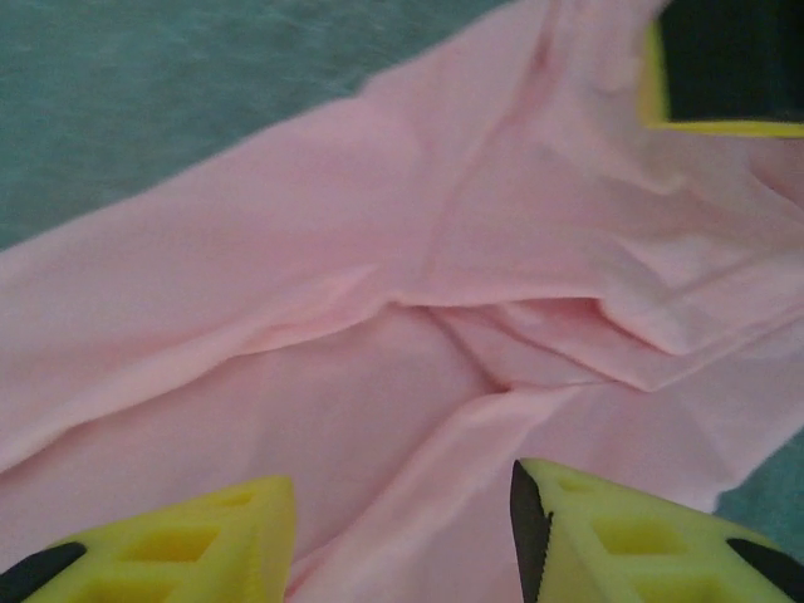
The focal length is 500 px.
Along the approach direction, how far must the gripper still advance to reach the pink cloth near (456, 273)?

12.3 cm

How far do the fingertips need to slide left or right to match up with the pink cloth near (456, 273)?

2.2 cm right

